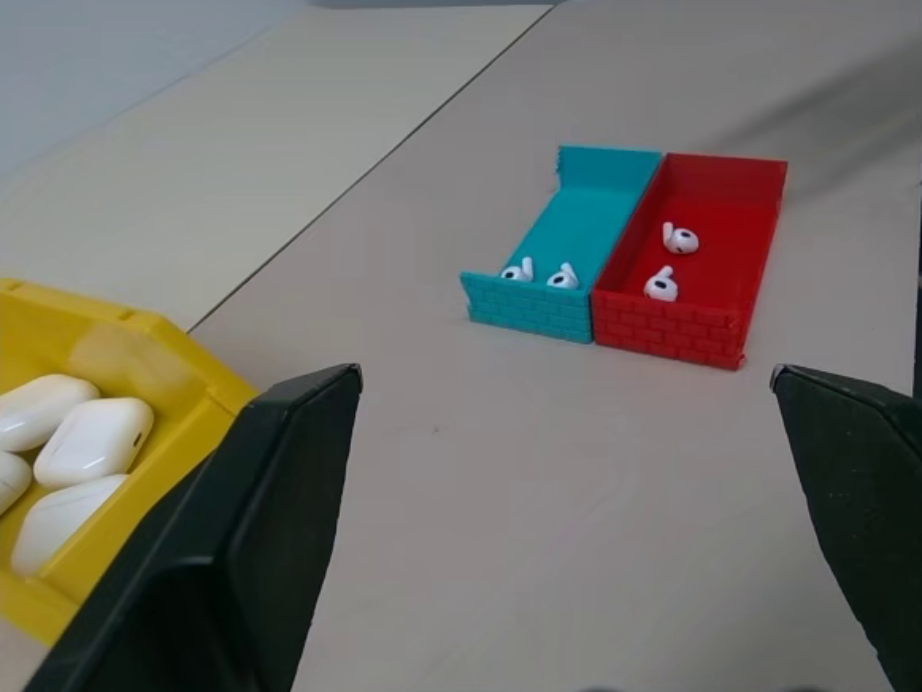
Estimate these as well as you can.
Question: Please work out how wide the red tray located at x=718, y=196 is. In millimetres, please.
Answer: approximately 77 millimetres

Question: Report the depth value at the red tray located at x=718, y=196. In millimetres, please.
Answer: approximately 379 millimetres

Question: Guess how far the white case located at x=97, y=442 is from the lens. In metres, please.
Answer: approximately 0.282 metres

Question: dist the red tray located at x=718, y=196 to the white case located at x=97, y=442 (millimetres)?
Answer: approximately 356 millimetres

